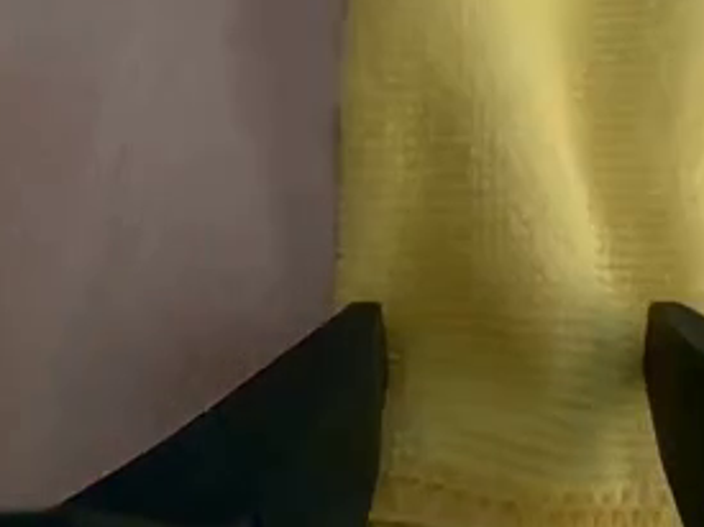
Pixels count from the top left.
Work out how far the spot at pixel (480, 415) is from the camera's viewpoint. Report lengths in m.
0.110 metres.
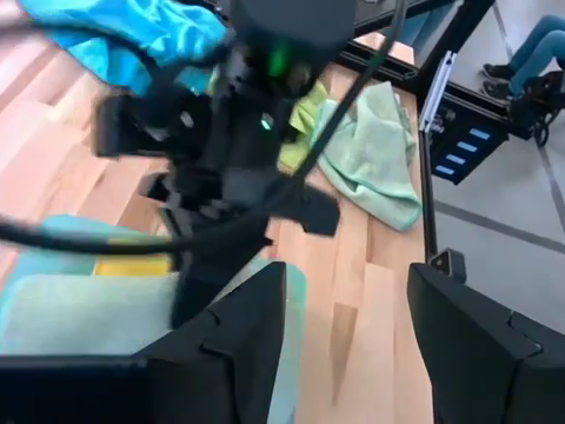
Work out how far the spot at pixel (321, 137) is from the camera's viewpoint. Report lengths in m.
0.257 metres.
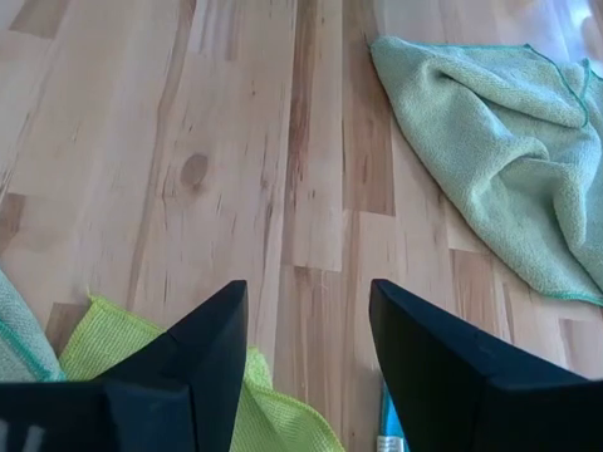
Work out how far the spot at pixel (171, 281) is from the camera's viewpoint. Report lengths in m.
0.247 metres.
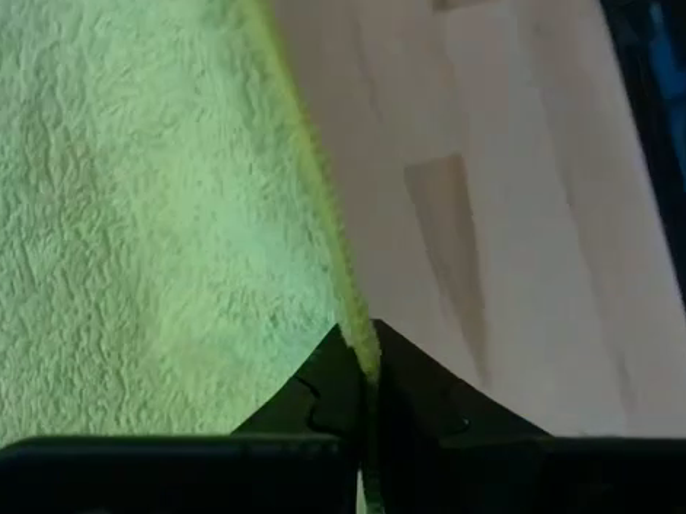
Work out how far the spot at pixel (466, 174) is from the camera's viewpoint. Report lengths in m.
0.232 metres.
